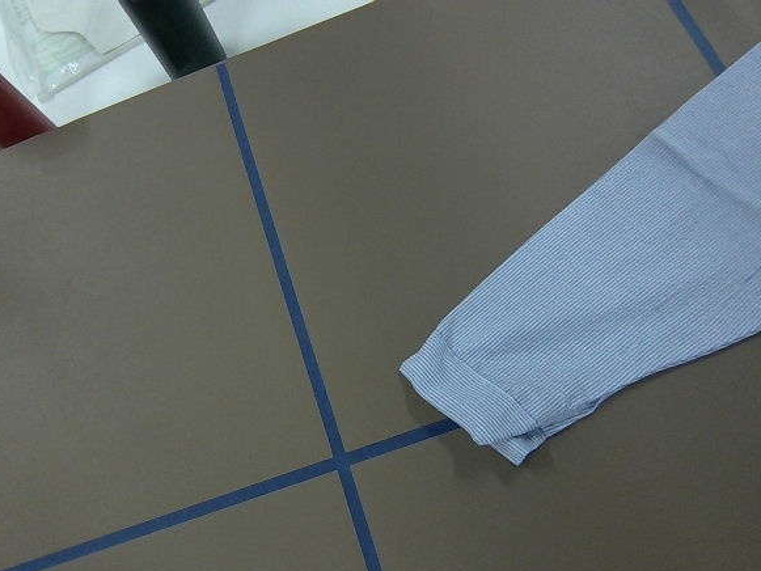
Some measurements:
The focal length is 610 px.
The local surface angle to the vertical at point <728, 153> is 90 deg.
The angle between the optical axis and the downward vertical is 20 deg.
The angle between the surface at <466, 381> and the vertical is 66 deg.
